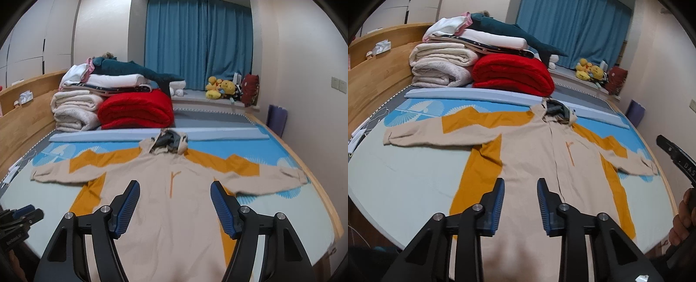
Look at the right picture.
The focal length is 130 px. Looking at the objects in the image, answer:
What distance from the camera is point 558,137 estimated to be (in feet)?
1.911

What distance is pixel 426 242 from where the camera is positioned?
0.151 feet

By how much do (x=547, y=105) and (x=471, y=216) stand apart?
716mm

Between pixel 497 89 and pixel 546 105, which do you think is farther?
pixel 497 89

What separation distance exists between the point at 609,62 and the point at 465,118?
2149mm

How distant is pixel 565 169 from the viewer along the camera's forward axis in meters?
0.457

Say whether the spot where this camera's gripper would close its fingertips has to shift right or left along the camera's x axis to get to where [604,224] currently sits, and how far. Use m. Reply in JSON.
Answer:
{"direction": "right", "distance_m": 0.049}

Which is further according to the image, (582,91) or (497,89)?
(582,91)

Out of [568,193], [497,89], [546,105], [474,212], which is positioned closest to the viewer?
[474,212]

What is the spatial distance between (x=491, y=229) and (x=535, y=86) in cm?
89.5

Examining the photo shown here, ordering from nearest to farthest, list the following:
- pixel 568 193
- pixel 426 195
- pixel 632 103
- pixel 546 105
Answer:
pixel 426 195 → pixel 568 193 → pixel 546 105 → pixel 632 103

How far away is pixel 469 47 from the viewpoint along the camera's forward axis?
68.8 cm

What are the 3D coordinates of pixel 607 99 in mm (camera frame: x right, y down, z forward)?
(1019, -564, 1275)

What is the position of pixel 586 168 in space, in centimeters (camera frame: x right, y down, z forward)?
(25.9, 8.3, 48.3)

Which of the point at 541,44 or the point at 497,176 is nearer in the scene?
the point at 497,176

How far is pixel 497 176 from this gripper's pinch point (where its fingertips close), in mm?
272

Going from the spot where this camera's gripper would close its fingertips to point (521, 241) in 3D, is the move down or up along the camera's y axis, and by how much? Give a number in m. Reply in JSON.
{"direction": "down", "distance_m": 0.191}

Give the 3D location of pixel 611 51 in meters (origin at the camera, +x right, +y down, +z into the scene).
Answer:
(1.361, -1.452, 1.284)

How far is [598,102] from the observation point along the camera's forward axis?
3.899ft

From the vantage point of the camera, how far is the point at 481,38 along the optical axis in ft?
2.209

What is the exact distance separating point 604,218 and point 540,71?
0.864 meters

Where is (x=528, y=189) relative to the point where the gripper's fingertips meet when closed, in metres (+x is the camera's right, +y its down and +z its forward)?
(0.019, 0.088, 0.242)

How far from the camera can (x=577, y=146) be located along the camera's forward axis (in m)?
0.574

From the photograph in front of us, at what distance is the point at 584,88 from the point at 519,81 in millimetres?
845

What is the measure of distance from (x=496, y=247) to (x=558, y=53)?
1141mm

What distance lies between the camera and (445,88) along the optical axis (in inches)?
28.90

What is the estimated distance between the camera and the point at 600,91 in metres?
1.232
